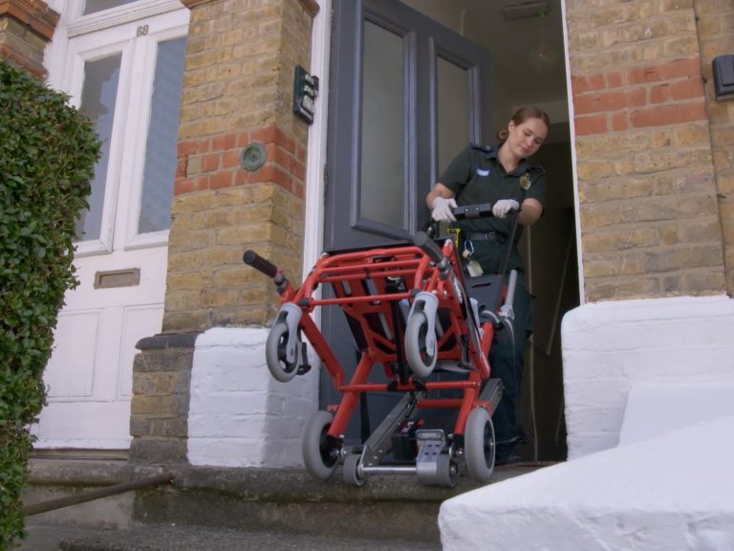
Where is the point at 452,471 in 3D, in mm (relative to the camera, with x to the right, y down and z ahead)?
(320, 730, 2922)

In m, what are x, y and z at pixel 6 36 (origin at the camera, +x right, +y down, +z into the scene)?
(-2.34, -1.55, 5.19)

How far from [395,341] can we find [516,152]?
5.39ft

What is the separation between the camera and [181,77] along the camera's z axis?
4.94m

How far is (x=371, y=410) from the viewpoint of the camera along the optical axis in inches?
167

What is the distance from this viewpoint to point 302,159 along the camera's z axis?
4262 mm

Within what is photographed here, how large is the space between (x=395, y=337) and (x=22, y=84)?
1.59 m

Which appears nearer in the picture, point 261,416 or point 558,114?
point 261,416

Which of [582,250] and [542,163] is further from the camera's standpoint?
[542,163]

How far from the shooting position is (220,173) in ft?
13.6

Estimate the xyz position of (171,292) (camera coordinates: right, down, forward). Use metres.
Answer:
(-1.02, 0.09, 4.14)

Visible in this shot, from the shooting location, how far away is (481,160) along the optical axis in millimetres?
4331

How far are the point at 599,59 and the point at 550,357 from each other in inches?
161

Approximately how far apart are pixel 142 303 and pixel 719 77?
3258mm

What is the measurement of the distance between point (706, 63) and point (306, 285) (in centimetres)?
211

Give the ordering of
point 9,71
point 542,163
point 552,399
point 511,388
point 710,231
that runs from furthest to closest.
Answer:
point 542,163 > point 552,399 > point 511,388 > point 710,231 > point 9,71

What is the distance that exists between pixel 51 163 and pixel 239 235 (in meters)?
1.37

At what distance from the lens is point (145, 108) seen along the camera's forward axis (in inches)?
196

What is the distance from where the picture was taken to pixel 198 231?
414 centimetres

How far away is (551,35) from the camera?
6.61 metres

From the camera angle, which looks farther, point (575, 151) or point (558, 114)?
point (558, 114)

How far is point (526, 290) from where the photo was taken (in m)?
4.20

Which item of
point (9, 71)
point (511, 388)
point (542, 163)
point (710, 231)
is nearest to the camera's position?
point (9, 71)
